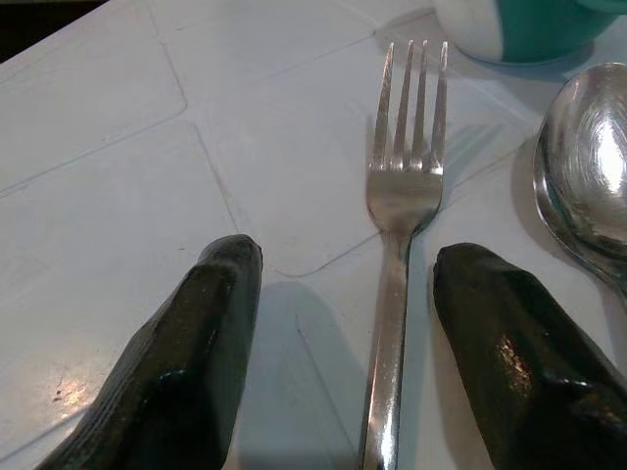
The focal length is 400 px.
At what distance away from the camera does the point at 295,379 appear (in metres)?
0.09

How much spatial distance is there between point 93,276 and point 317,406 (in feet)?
0.26

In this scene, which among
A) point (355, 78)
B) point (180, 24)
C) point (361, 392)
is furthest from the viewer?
point (180, 24)

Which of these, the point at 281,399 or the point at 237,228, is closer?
the point at 281,399

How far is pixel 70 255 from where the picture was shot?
12.6 centimetres

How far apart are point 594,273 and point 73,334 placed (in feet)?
0.45

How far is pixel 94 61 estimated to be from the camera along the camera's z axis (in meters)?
0.22

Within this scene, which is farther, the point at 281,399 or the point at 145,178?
the point at 145,178

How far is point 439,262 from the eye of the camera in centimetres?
10.3

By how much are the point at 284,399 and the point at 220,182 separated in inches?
3.12

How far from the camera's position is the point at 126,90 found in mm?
195

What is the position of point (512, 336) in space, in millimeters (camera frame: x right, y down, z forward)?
(33, 18, 66)

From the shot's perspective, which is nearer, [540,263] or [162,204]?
[540,263]

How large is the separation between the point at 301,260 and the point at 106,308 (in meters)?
0.06

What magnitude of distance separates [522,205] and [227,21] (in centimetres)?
20.6

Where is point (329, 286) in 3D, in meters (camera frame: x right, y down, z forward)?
(0.005, 0.016, 0.108)

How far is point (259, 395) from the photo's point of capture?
9.1cm

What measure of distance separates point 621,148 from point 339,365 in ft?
0.31

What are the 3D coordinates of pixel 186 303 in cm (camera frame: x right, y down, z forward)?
(-2.2, 1.3, 7.1)

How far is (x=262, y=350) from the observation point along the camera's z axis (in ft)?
0.32

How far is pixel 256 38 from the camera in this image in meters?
0.22

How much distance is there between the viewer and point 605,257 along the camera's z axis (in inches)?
3.90

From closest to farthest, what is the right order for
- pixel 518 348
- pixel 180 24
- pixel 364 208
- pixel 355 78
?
1. pixel 518 348
2. pixel 364 208
3. pixel 355 78
4. pixel 180 24
